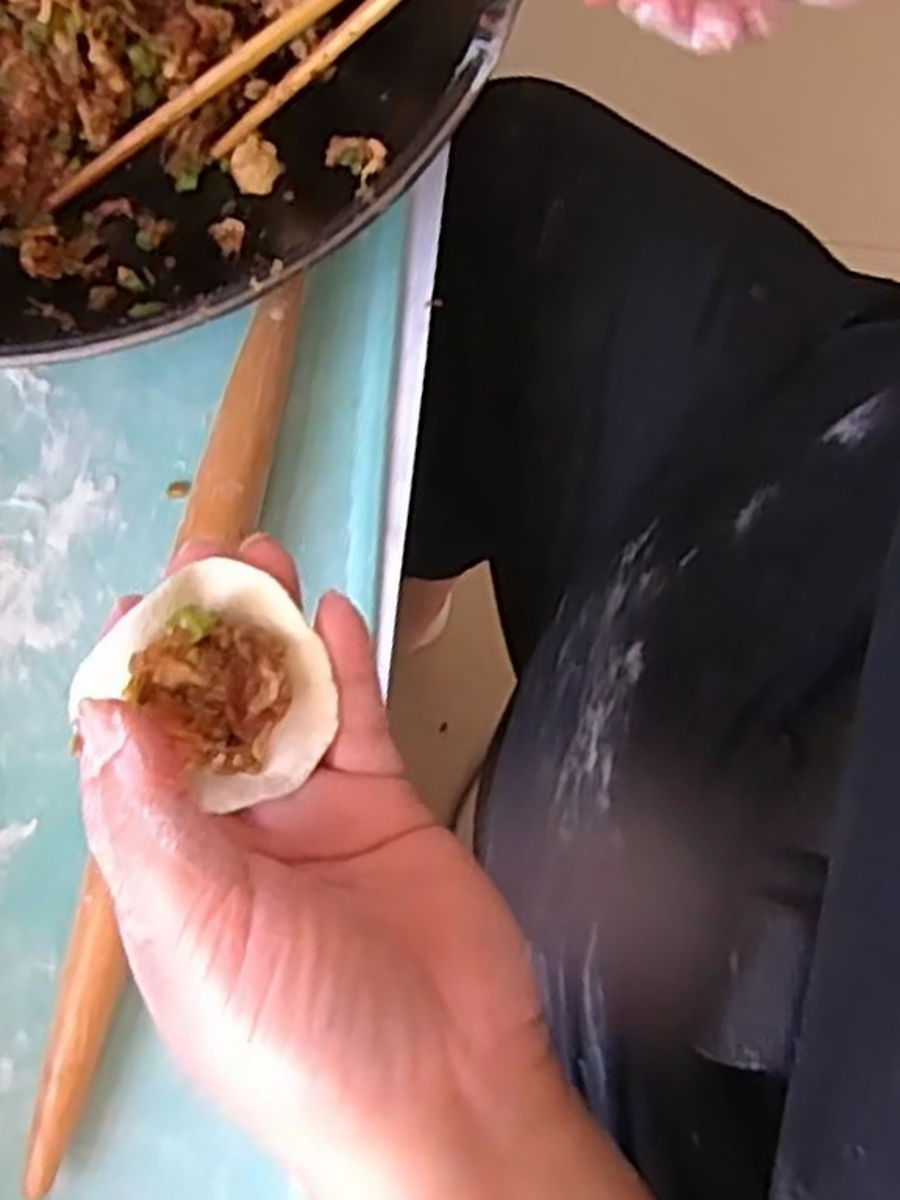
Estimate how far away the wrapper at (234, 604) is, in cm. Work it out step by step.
Edge pixels: (120, 617), (325, 753)
Physical size ≈ 5.5 cm
Size in the image = √((325 - 120)² + (753 - 617)²) = 246 px
Focal length ≈ 1080 px
Distance from the camera = focal length · physical size / size in the image = 1080 · 5.5 / 246 = 24.1 cm
